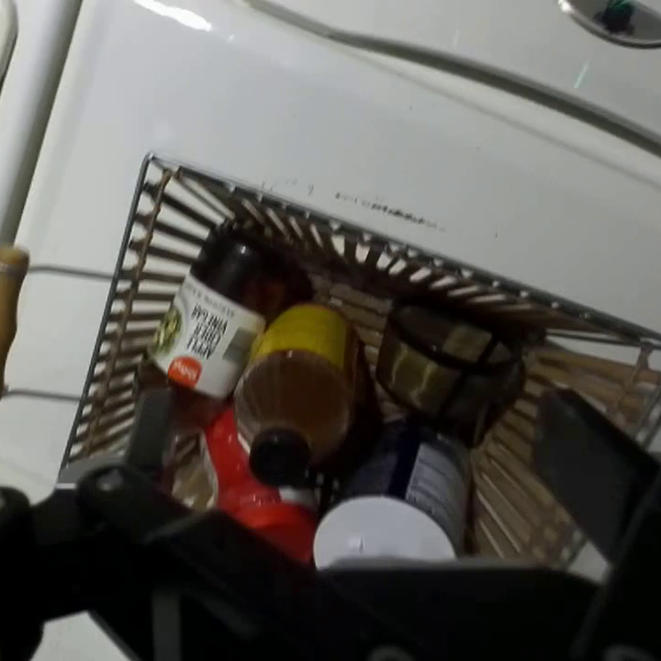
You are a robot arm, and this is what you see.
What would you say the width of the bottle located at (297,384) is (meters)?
0.066 m.

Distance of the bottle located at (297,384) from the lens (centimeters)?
36.9 cm.

